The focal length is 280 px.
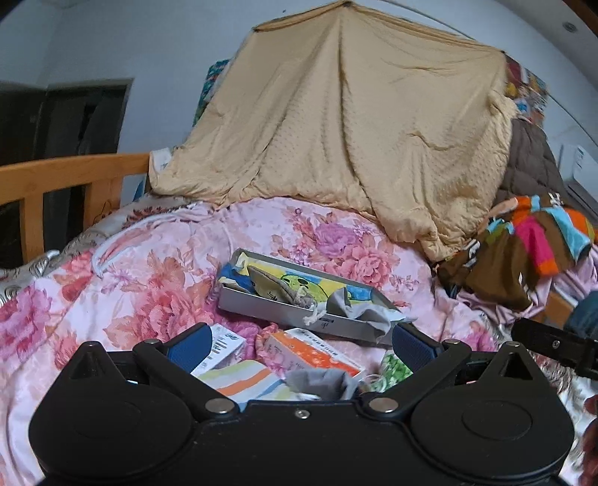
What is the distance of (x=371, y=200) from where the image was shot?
827mm

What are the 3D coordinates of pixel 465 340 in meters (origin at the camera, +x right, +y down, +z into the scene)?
(0.340, 0.170, 0.493)

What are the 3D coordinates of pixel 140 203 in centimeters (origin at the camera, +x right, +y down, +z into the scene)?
(-40.6, -13.7, 60.7)

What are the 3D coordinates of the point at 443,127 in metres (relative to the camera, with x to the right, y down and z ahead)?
(0.571, -0.527, 0.937)

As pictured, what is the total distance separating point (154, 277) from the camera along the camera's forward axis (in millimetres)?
329

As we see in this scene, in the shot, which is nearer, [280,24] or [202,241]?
[202,241]

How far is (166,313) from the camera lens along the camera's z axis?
0.314 m

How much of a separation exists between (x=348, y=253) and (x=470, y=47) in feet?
4.307

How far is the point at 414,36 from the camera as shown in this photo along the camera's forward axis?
94.2cm

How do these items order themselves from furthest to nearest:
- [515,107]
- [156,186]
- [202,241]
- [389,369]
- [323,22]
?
[323,22]
[515,107]
[156,186]
[202,241]
[389,369]

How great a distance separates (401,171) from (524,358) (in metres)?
0.999

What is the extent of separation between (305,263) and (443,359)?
2.008ft

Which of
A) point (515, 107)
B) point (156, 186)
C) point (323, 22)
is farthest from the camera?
point (323, 22)

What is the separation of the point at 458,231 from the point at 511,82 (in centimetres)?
108.4

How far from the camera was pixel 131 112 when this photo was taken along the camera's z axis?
114.3 centimetres

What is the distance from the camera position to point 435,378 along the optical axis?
0.070 meters

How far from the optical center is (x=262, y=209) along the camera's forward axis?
76.4 centimetres

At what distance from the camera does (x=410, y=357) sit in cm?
11.6

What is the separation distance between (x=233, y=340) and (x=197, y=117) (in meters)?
1.168

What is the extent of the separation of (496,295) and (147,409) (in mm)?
708

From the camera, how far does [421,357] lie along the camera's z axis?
4.18 inches

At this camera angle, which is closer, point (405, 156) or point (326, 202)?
point (326, 202)

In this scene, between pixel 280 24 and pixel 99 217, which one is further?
pixel 280 24
